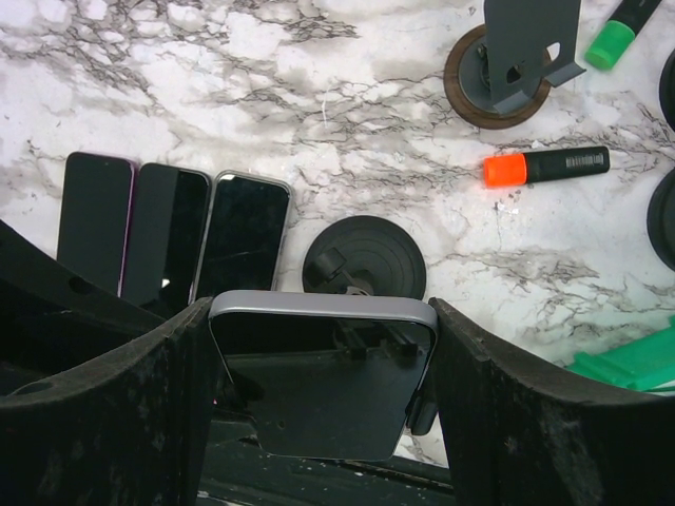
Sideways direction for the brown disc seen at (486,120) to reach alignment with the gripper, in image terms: left.
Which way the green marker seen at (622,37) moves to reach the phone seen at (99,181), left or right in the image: left.
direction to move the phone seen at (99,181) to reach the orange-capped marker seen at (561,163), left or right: right
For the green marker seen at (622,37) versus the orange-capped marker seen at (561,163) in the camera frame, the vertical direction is up.
